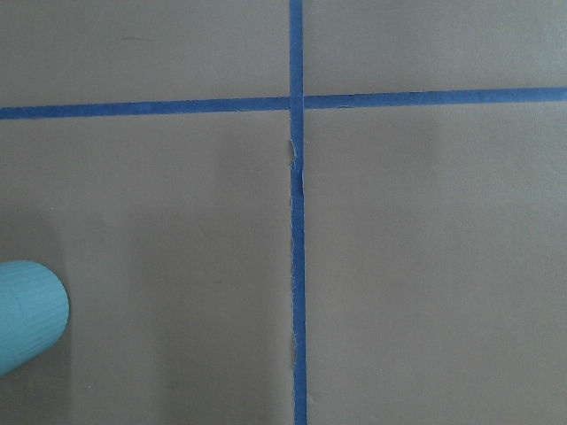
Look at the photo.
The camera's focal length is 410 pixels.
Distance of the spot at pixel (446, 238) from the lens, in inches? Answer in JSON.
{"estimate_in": 12.2}
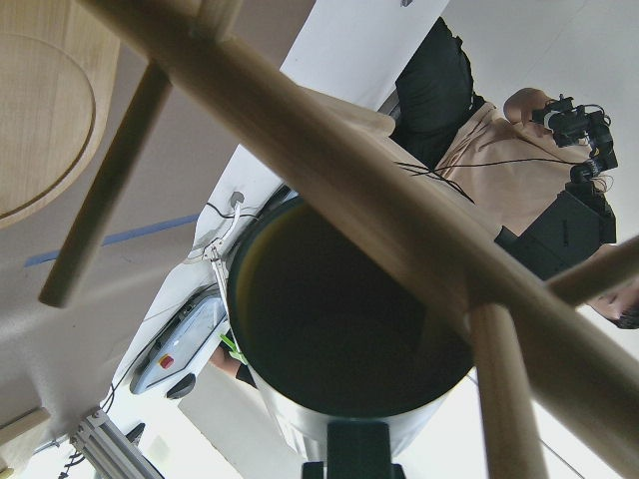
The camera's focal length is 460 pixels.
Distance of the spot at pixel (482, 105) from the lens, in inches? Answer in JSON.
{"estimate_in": 56.4}
